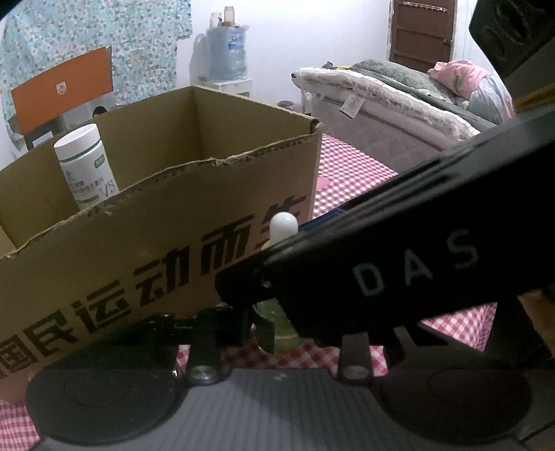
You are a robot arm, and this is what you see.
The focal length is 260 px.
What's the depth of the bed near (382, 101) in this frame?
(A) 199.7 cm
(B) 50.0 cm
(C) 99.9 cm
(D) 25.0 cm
(B) 50.0 cm
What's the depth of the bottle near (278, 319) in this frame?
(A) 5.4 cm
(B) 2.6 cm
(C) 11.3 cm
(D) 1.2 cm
(C) 11.3 cm
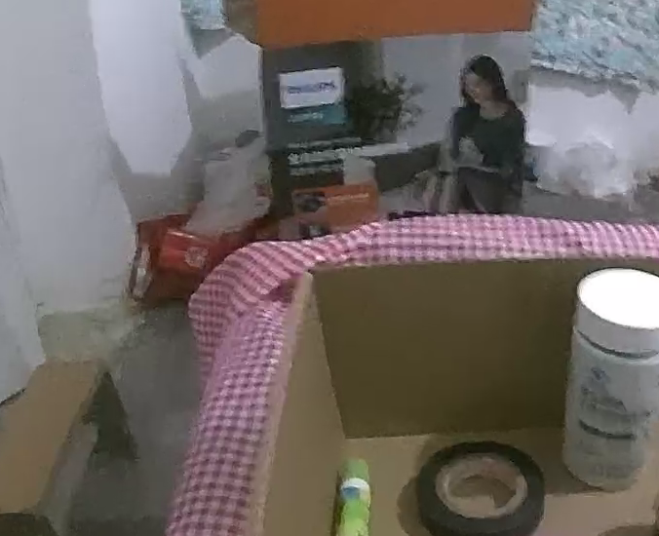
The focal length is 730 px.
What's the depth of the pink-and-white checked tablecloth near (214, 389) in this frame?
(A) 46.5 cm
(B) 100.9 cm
(A) 46.5 cm
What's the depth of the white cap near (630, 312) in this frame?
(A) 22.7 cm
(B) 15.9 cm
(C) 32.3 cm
(C) 32.3 cm
